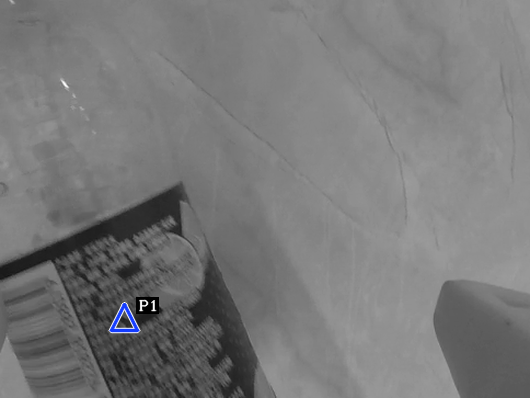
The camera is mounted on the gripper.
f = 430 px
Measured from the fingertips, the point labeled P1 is 0.8 inches away.
